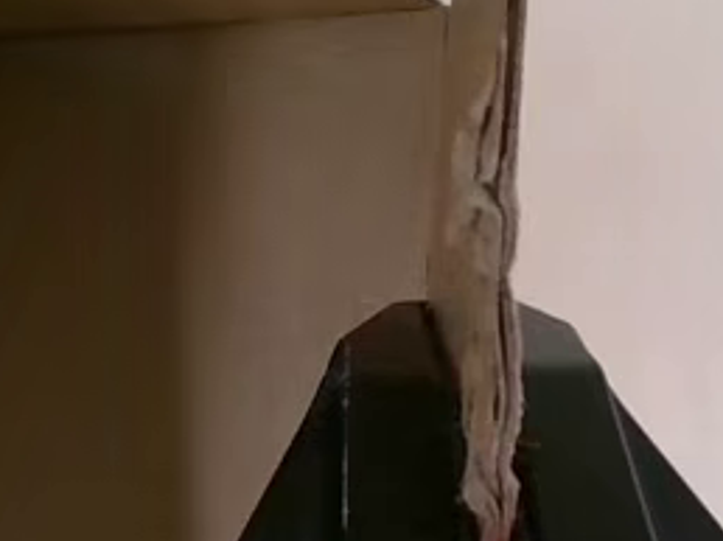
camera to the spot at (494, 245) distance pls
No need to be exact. 68 mm
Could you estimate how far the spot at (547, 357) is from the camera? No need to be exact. 74 mm
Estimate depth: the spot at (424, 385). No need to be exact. 73 mm
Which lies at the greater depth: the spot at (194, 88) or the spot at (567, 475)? the spot at (194, 88)
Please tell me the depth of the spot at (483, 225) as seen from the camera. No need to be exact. 68 mm
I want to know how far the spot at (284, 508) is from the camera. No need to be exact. 65 mm
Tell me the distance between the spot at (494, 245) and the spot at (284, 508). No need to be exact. 20 mm
